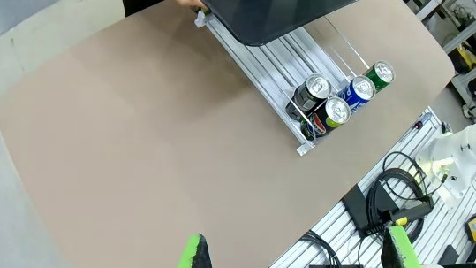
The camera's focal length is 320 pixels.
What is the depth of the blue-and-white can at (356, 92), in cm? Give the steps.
True size ≈ 6.2 cm
Edges: (346, 102), (371, 81)
Size in the image = √((371 − 346)² + (102 − 81)²) = 33 px
Depth = focal length × true size ÷ size in the image = 320 × 6.2 ÷ 33 = 60.1 cm
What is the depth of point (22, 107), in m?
0.489
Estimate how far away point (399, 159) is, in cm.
93.7
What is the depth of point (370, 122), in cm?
74.8
